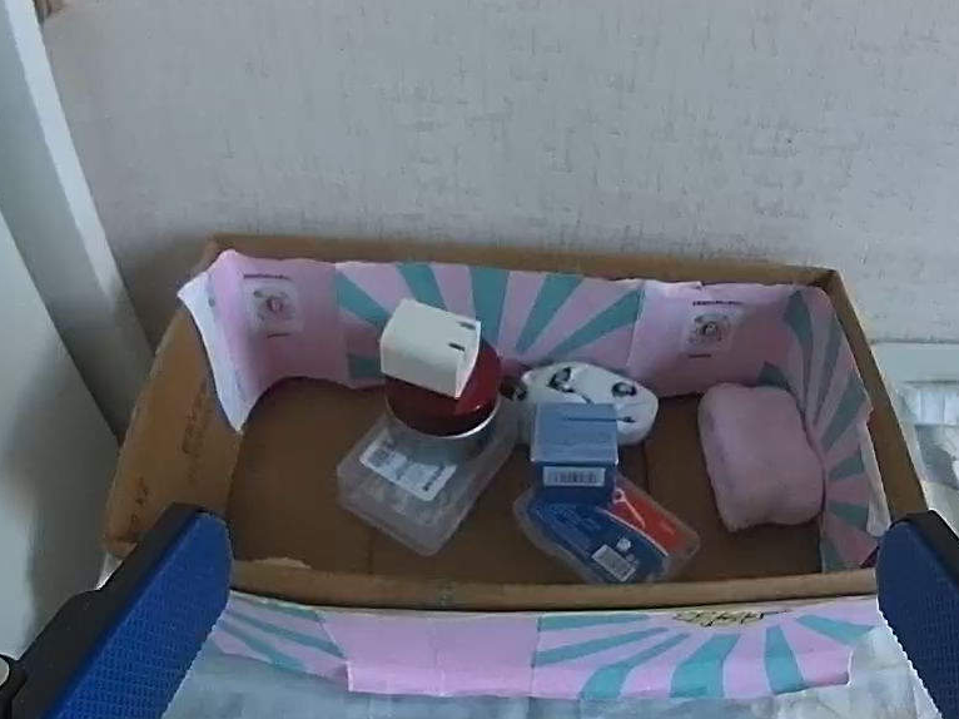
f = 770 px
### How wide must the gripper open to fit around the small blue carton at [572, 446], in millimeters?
approximately 41 mm

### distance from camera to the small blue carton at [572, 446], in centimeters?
approximately 36.2 cm

